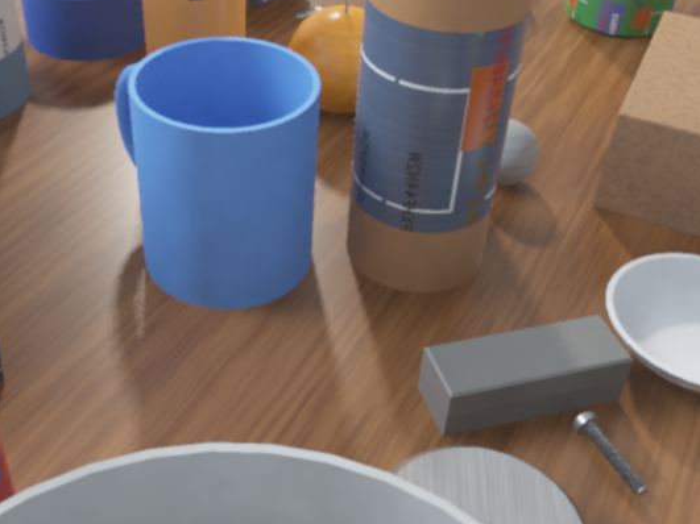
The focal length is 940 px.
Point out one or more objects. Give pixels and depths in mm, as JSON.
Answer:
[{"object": "bolt", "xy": [608, 450], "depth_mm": 415}, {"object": "block", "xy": [522, 374], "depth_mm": 418}]

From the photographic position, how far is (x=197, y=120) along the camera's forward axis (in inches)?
19.77

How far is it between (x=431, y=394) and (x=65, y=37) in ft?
1.298

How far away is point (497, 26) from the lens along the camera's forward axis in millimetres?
405

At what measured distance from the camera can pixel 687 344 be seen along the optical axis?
475 mm

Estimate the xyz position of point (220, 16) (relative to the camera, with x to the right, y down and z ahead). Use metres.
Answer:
(-0.079, -0.151, 0.569)

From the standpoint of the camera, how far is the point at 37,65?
0.659m

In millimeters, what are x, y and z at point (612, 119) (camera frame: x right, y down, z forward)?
(180, -98, 648)

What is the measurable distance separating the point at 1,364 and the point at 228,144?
0.497 feet

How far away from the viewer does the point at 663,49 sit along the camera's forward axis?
0.590m

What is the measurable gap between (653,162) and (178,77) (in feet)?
0.880

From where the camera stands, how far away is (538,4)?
30.89 inches

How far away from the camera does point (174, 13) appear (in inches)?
22.10

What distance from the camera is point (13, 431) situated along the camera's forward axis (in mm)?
410

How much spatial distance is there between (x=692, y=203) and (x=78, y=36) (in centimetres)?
42.3
